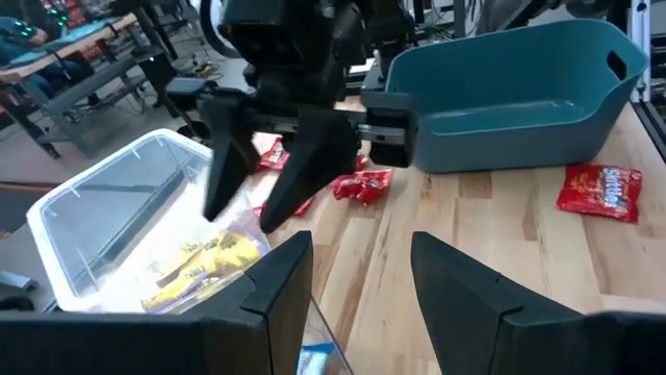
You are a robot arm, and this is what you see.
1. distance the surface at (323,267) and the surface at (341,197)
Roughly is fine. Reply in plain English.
Measured point to point, the surface at (323,267) and the surface at (341,197) are 12 centimetres apart.
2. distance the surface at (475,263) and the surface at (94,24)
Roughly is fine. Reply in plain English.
Measured point to point, the surface at (475,263) and the surface at (94,24) are 429 centimetres apart.
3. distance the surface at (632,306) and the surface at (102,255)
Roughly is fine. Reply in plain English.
Measured point to point, the surface at (632,306) and the surface at (102,255) are 63 centimetres apart.
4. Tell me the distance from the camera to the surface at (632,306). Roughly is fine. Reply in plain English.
The camera sees the surface at (632,306) at a depth of 29 centimetres.
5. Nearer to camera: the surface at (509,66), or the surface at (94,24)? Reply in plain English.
In this photo, of the surface at (509,66) and the surface at (94,24), the one closer to the camera is the surface at (509,66).
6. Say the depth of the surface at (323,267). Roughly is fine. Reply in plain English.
The surface at (323,267) appears at a camera distance of 41 centimetres.
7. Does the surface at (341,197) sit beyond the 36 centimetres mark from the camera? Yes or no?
Yes.
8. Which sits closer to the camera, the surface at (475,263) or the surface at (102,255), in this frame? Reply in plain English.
Of the surface at (475,263) and the surface at (102,255), the lower depth value goes to the surface at (475,263).
